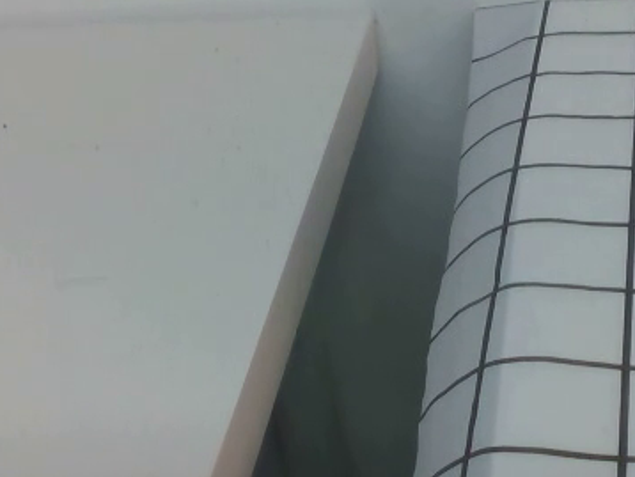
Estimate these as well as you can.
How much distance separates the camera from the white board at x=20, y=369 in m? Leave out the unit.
0.437

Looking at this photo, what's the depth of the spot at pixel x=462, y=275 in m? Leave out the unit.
0.460

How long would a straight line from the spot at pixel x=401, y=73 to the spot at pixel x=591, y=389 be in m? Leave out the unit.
0.345

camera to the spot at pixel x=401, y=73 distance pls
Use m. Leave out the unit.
0.681

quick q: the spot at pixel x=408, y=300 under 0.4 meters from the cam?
no

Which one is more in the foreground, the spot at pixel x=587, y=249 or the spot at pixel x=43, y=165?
spot at pixel x=587, y=249

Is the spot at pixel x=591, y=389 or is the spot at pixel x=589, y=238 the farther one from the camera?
spot at pixel x=589, y=238

